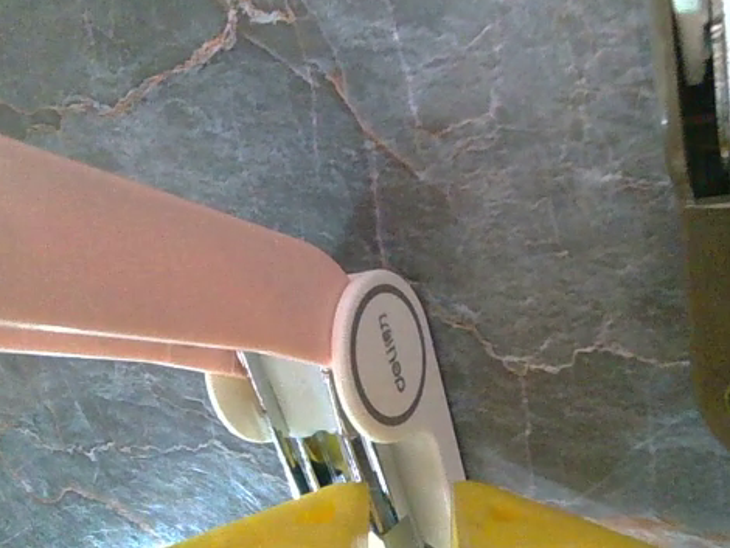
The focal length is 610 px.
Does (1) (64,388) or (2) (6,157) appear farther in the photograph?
(1) (64,388)

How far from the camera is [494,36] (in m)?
0.085

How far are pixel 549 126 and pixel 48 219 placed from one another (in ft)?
0.207

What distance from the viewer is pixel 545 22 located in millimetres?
81

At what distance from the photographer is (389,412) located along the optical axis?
0.290ft

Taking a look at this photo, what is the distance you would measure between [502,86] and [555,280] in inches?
1.16

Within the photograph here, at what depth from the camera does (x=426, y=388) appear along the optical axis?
0.098m

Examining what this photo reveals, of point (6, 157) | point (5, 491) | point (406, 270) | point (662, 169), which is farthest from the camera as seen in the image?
point (5, 491)

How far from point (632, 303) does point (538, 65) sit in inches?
1.42

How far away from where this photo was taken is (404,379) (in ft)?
0.306

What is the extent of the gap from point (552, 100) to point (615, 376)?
4.2 cm

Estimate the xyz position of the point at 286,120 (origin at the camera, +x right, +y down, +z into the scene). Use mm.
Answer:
(-13, -27, 106)

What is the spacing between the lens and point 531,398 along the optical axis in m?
0.096

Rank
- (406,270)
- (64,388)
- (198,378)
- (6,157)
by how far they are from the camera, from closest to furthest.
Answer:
(6,157) → (406,270) → (198,378) → (64,388)

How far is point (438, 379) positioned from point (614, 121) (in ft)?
0.161

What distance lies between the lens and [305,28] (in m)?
0.100

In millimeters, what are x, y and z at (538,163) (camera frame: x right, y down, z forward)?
(25, -16, 86)

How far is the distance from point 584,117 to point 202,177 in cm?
7.2

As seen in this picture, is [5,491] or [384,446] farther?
[5,491]

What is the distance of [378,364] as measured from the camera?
88 mm

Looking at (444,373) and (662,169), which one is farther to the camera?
(444,373)

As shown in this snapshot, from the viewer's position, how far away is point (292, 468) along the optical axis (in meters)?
0.100

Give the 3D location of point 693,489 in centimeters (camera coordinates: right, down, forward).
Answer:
(4.9, 3.2, 8.7)
